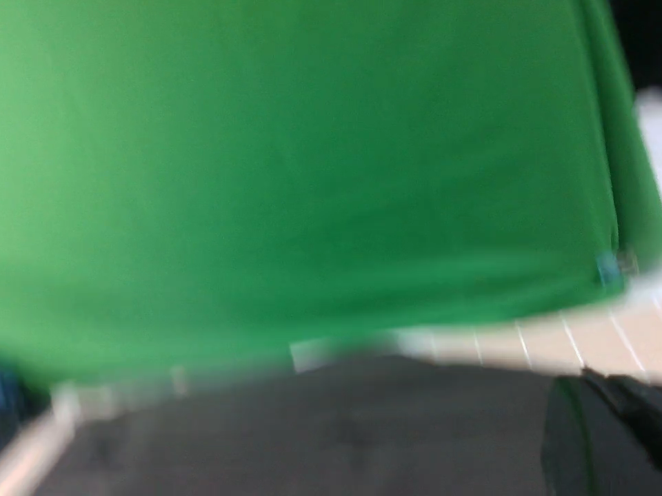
Question: Find the distance between the point at (235, 38) and the camera. Reply in plain English.
Answer: Close to 56.9 cm.

Question: How much distance separates the camera from the point at (645, 238)? Reply in plain English.
Answer: Depth: 65.3 cm.

Question: i need the depth for the point at (572, 412)
Reply in plain English.
Answer: The depth is 10.3 cm.

Question: Which has the larger distance to the camera, the point at (396, 128) or the point at (18, 435)? Reply in plain English.
Answer: The point at (18, 435), by depth.

Question: Distance of the point at (603, 145) from the lens? Reply in plain English.
Answer: The depth is 60.9 cm.

Question: I want to know how far the point at (266, 304) is from the camera. Reply in plain English.
Answer: Around 71.5 cm.

